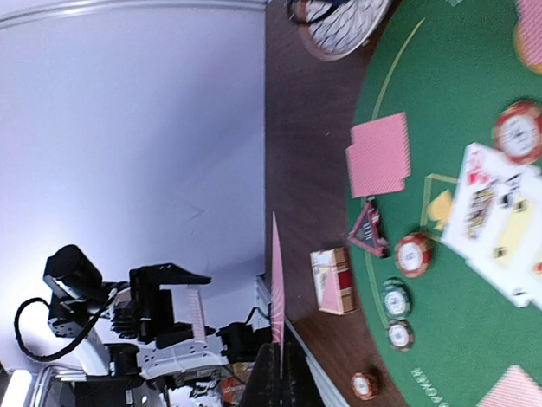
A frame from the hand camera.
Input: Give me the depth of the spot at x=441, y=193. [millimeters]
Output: 224 mm
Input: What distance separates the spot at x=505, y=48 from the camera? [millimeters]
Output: 142 mm
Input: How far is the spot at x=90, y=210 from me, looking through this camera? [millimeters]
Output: 628 mm
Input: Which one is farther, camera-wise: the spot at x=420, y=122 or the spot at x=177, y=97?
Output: The spot at x=177, y=97
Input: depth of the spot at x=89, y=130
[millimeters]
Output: 570 mm
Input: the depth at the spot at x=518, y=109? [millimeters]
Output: 138 mm
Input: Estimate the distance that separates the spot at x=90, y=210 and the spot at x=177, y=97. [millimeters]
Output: 345 mm
